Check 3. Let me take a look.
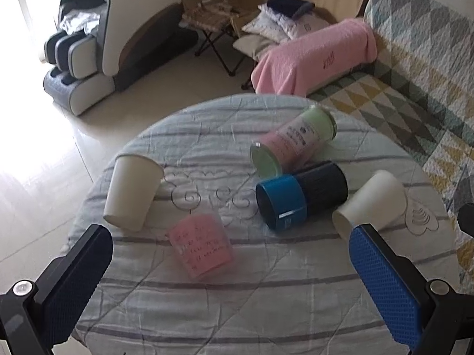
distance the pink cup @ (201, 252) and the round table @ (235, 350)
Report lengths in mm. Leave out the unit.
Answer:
120
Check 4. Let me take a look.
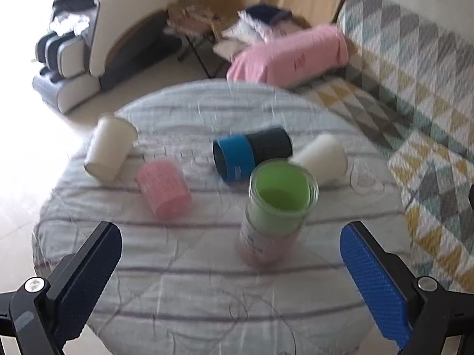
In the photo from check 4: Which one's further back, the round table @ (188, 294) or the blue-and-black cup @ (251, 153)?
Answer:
blue-and-black cup
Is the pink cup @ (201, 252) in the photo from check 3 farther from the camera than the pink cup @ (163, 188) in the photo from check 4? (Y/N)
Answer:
N
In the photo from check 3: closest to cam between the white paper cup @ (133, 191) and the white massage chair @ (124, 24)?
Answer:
white paper cup
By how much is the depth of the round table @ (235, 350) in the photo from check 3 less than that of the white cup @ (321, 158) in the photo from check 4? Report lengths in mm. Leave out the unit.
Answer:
139
